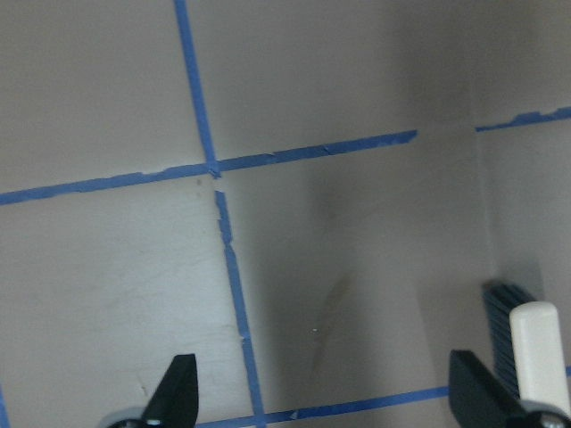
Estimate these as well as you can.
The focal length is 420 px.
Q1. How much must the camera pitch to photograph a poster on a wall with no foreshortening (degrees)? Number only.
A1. 82

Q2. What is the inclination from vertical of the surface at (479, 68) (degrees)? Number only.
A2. 90

